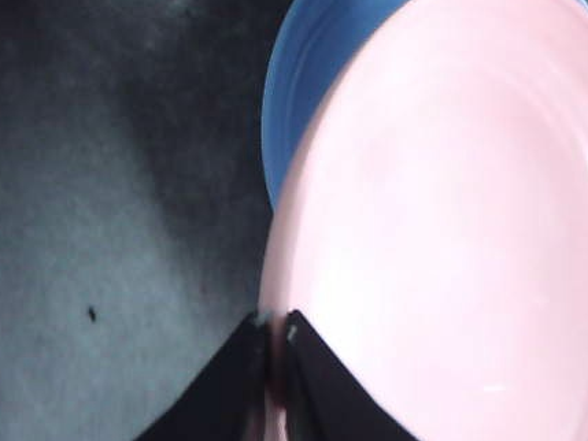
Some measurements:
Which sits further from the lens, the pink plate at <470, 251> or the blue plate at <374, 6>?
the blue plate

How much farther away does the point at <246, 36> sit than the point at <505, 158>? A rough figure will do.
about 6cm

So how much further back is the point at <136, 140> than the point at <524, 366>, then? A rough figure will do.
about 4cm

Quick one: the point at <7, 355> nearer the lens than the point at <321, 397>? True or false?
false

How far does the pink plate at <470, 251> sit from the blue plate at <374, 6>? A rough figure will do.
about 13cm

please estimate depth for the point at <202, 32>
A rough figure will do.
about 25cm

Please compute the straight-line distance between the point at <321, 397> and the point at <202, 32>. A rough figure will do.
about 19cm

